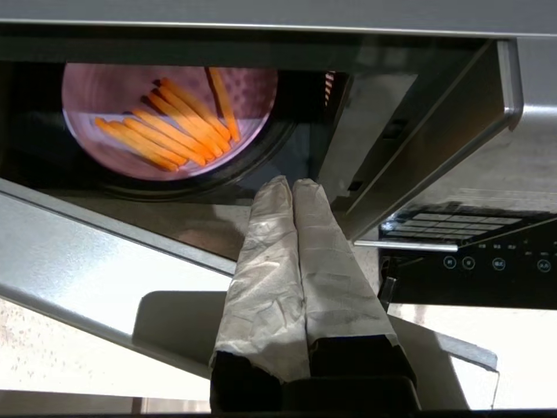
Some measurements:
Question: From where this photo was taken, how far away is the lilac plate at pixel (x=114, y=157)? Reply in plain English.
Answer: The depth of the lilac plate at pixel (x=114, y=157) is 34.8 cm.

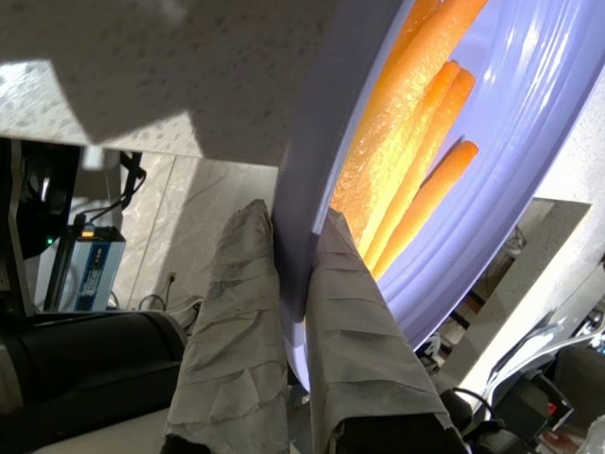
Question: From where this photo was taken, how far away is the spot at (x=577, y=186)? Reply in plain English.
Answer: The depth of the spot at (x=577, y=186) is 56.9 cm.

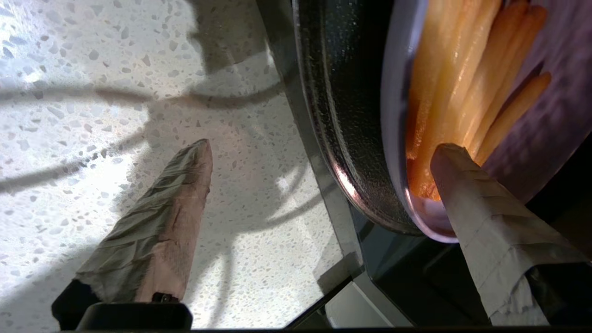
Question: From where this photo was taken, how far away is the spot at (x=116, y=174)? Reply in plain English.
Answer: The depth of the spot at (x=116, y=174) is 15.9 cm.

